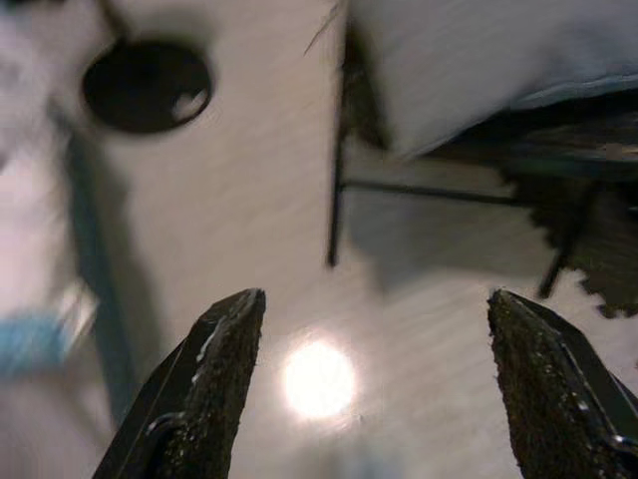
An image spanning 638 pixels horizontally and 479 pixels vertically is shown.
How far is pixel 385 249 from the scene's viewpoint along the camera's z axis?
891 mm

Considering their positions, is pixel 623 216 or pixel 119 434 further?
pixel 623 216

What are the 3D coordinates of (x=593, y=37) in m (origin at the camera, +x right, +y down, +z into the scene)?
(0.225, -0.170, 0.341)

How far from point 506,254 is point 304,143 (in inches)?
19.79

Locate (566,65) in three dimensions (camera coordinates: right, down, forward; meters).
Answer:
(0.204, -0.147, 0.342)

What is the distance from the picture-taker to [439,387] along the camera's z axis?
779mm

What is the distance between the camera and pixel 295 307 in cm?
84.8

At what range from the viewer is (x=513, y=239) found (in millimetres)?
896

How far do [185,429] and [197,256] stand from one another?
79.5 centimetres

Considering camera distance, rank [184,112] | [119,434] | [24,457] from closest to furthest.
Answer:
1. [119,434]
2. [24,457]
3. [184,112]

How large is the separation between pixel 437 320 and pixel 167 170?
662 millimetres

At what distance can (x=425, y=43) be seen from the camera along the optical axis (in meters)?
0.38

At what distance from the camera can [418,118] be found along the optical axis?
0.39m

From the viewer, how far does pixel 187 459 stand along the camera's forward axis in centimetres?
6.6

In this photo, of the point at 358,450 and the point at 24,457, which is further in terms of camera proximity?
the point at 358,450

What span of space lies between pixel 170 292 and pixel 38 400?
459 millimetres

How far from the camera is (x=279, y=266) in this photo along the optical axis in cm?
83.3
